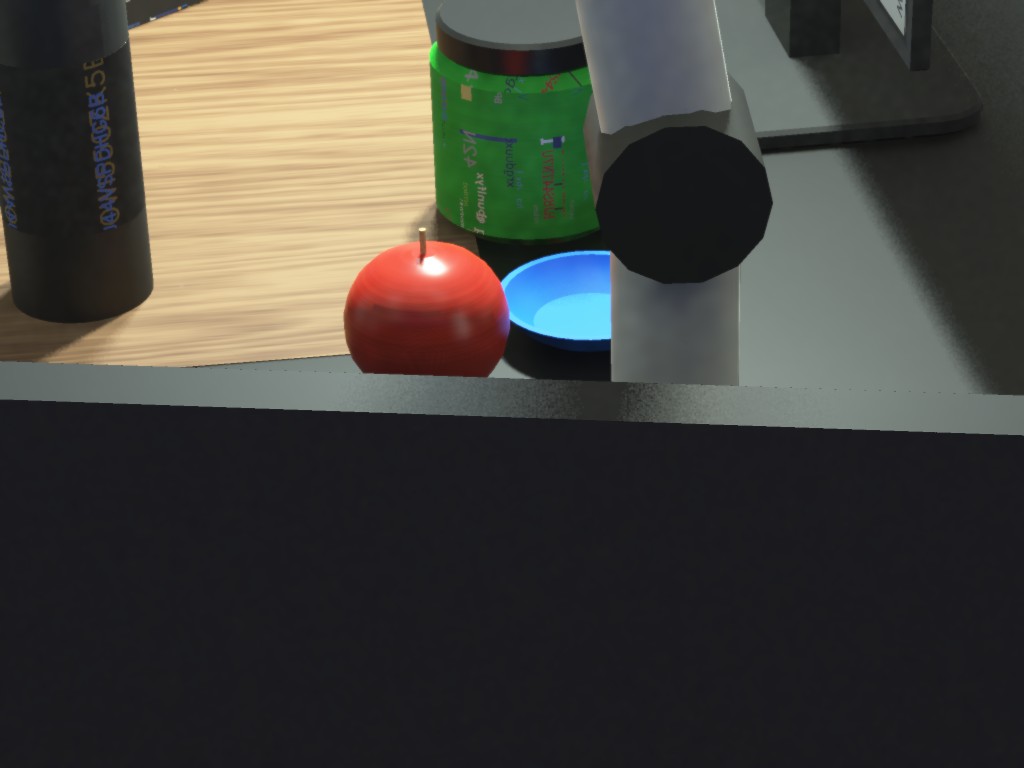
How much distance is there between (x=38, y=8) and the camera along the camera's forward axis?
1.13 m

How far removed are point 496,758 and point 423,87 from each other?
26.06 inches

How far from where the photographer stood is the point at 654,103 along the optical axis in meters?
0.96

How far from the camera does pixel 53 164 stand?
3.818ft

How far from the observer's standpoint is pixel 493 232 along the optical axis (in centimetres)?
124.5

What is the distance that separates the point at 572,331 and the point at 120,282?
19.1 cm

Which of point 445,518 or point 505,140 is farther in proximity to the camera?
point 505,140

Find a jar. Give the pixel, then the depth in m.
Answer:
[512,120], 1.216 m

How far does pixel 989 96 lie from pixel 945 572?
0.67 m

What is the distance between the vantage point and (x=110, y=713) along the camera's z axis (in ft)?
2.61

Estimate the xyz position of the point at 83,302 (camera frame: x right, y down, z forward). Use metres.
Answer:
(-0.178, -0.034, 1.196)

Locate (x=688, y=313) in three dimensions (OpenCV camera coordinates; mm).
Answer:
(61, -24, 999)

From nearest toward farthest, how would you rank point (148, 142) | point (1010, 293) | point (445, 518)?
point (445, 518) < point (1010, 293) < point (148, 142)

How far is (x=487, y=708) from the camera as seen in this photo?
2.560 ft

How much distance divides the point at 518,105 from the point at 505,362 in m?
0.12

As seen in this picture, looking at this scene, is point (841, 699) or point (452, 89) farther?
point (452, 89)

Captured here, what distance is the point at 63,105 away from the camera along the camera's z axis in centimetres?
115.2

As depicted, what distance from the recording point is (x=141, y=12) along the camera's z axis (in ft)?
4.84
